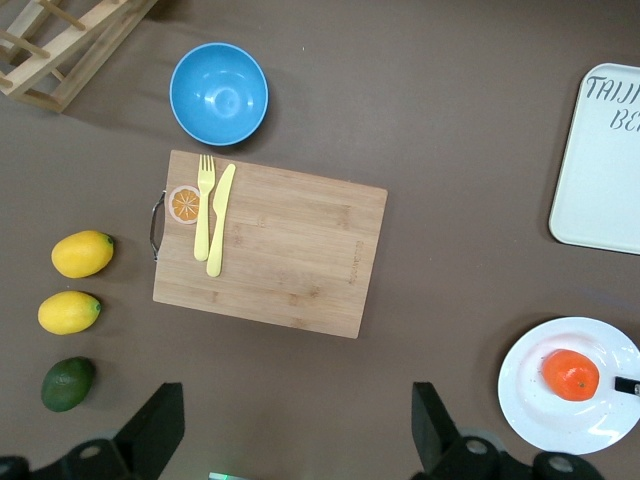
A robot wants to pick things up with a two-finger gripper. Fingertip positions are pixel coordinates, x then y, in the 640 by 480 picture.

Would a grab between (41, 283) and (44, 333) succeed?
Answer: No

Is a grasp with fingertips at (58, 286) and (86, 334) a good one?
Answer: Yes

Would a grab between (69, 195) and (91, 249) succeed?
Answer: No

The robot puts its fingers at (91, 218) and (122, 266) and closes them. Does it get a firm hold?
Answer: No

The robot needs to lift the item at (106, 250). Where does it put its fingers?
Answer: [[77, 225], [96, 280]]

